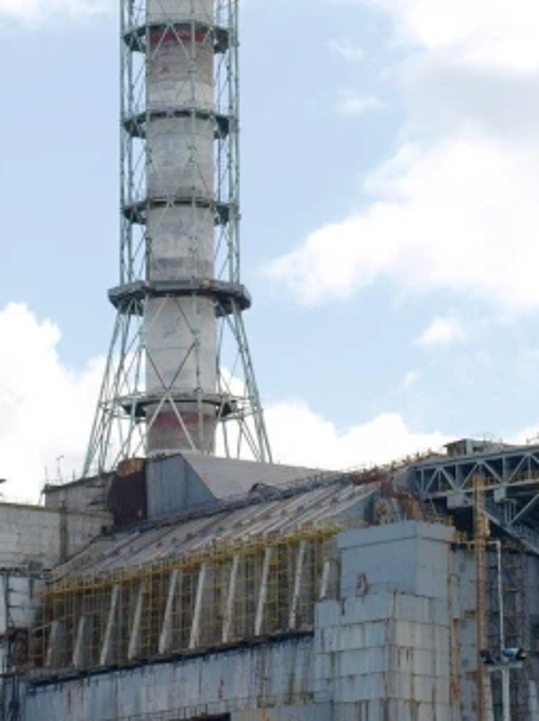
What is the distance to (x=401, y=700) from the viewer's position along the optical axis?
258 feet

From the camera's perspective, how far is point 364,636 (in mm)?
79321

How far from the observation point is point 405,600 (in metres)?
79.4

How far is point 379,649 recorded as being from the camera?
78660mm

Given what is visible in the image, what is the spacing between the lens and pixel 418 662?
260 ft

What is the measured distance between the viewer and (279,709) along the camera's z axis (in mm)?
79527

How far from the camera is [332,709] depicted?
3130 inches

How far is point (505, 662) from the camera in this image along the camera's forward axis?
77.7 metres
